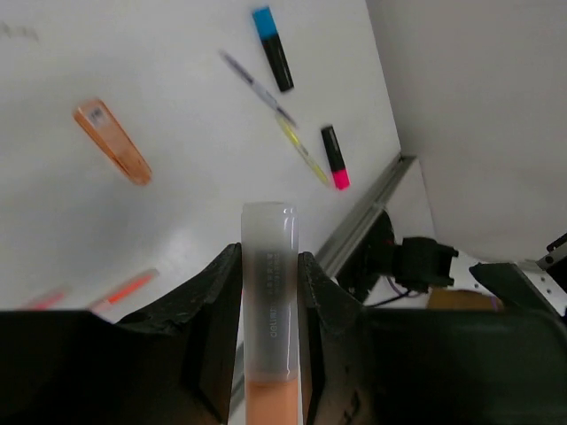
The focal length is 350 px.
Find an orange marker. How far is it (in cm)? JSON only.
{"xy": [93, 115], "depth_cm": 29.3}
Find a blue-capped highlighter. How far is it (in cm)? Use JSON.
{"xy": [264, 22], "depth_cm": 42.9}
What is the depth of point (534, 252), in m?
0.766
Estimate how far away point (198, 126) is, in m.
0.382
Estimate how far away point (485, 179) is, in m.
0.740
